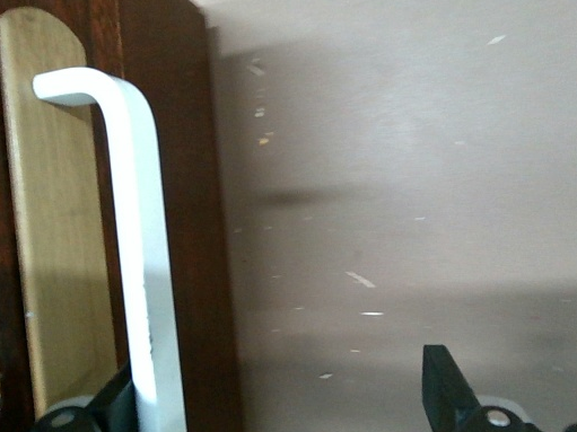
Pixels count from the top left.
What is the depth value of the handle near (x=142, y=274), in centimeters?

About 12.5 centimeters

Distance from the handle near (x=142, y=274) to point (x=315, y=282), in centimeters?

About 15.6 centimeters

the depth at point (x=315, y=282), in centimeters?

About 26.8 centimeters

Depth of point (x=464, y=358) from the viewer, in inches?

About 9.4 inches

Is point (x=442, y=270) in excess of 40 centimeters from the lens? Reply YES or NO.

NO

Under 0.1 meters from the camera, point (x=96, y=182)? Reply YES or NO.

NO

